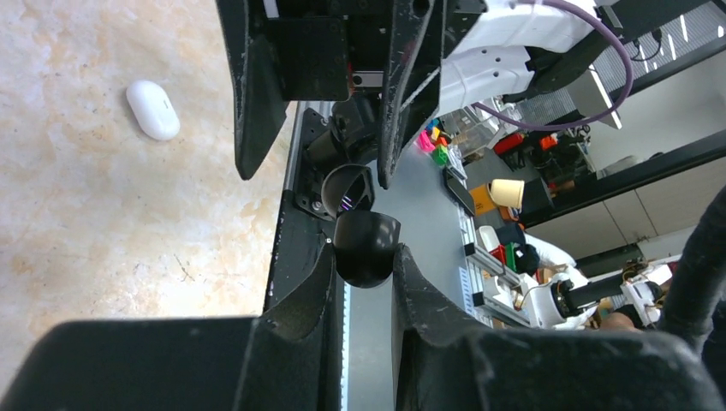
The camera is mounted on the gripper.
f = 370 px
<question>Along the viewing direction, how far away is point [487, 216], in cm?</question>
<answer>386.4</answer>
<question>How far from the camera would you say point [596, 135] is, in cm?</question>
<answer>514.3</answer>
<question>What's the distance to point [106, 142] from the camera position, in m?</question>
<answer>0.350</answer>
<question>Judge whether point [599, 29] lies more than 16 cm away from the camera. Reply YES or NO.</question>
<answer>YES</answer>
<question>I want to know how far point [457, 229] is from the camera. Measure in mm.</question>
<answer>912</answer>
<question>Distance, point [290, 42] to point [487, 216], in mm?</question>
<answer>3880</answer>
